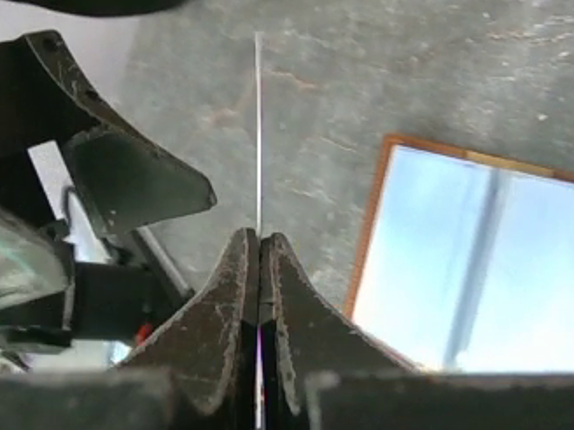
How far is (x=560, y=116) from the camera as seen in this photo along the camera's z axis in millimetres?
283

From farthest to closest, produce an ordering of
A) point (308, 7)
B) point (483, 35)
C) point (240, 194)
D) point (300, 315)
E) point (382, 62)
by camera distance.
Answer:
point (240, 194), point (308, 7), point (382, 62), point (483, 35), point (300, 315)

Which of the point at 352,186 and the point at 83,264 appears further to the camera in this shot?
the point at 83,264

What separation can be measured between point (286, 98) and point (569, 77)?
0.693 ft

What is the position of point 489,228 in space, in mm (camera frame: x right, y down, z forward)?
(86, 5, 296)

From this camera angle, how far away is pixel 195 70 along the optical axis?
576 millimetres

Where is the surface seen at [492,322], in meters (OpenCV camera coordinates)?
(0.085, 0.044, 0.290)

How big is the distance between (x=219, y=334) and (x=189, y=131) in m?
0.492

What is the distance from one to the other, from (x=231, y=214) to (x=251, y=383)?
418 mm

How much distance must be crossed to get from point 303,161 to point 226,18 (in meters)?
0.178

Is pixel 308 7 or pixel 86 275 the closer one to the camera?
pixel 308 7

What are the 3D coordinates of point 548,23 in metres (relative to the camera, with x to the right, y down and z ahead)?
(0.113, -0.083, 0.293)

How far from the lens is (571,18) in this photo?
11.14 inches

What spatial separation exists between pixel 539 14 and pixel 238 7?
0.284 metres

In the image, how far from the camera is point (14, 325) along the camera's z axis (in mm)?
465

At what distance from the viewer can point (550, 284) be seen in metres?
0.270

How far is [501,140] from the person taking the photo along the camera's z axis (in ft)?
1.005

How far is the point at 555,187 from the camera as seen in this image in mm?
272

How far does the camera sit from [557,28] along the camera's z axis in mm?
288

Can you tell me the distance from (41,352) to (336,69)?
0.296 meters

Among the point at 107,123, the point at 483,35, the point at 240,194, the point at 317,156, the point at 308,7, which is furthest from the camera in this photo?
the point at 240,194

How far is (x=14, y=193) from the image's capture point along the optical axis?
30.5 cm

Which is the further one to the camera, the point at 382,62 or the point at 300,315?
the point at 382,62
